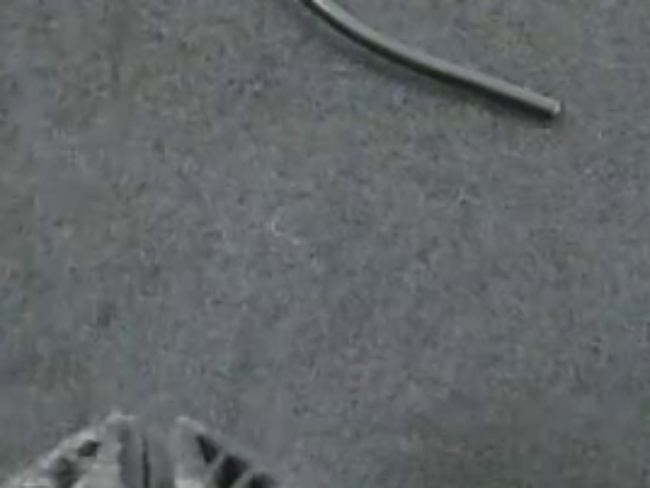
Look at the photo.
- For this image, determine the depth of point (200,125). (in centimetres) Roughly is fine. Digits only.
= 21
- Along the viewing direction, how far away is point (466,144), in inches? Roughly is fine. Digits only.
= 8
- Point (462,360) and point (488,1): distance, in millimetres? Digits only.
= 75
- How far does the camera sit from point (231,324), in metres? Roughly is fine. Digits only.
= 0.20
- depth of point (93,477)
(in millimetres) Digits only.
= 113
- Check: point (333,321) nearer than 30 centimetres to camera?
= Yes
